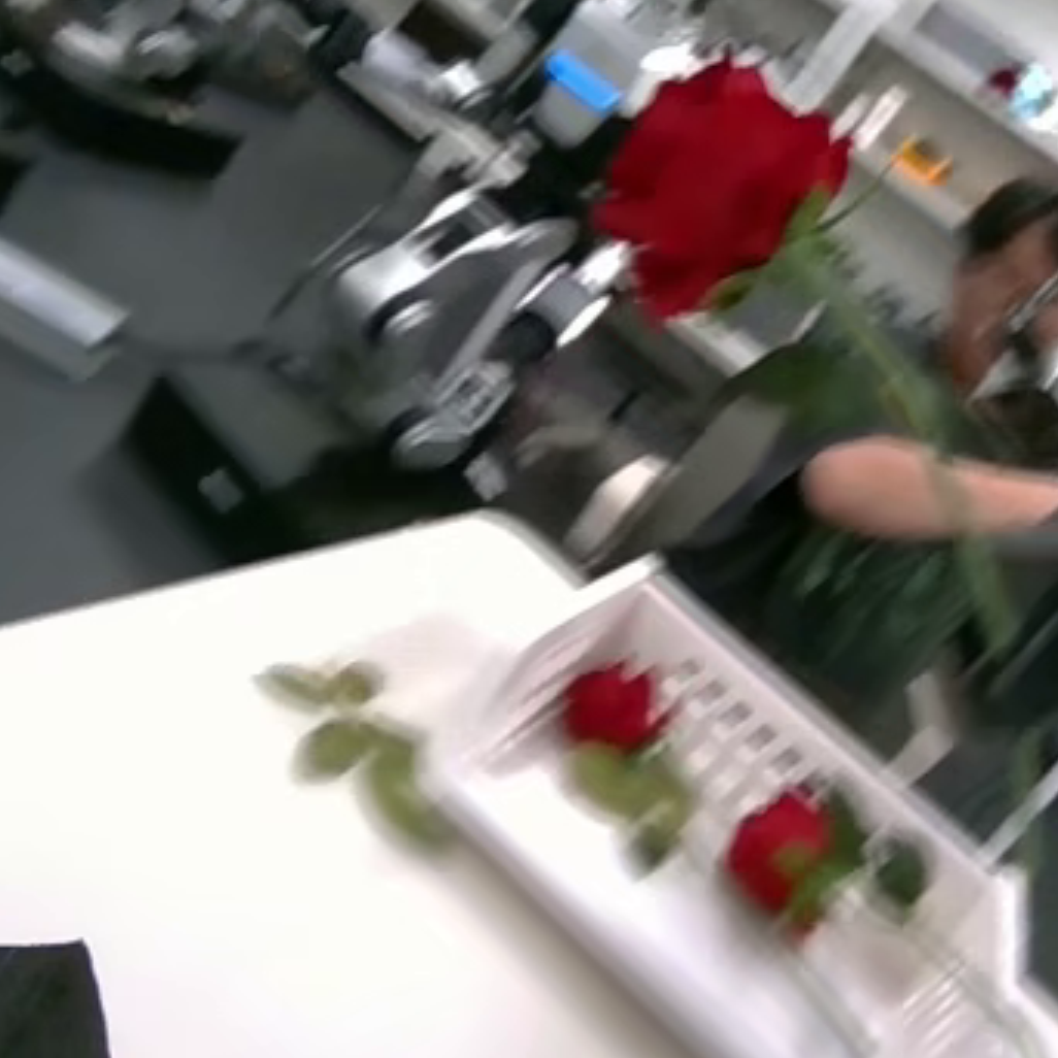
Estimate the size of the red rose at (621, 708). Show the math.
True span: about 7.7 cm
Opposite edges: (564, 697), (670, 718)
Span in the image = sqrt((670 - 564)^2 + (718 - 697)^2) = 108 px
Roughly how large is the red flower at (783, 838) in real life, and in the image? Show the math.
True span: about 8.1 cm
Opposite edges: (743, 891), (815, 798)
Span in the image = sqrt((815 - 743)^2 + (891 - 798)^2) = 118 px
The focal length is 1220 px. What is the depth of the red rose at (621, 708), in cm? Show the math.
Depth = focal length * true span / span in the image = 1220 * 7.7 / 108 = 87.0 cm
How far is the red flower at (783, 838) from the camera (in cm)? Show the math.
Depth = focal length * true span / span in the image = 1220 * 8.1 / 118 = 83.7 cm
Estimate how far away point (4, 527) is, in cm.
192.1
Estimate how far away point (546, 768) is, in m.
0.813
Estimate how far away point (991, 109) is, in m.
5.734
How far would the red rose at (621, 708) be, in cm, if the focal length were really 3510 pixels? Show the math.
Depth = focal length * true span / span in the image = 3510 * 7.7 / 108 = 250.2 cm
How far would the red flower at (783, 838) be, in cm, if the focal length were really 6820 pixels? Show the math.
Depth = focal length * true span / span in the image = 6820 * 8.1 / 118 = 468.2 cm
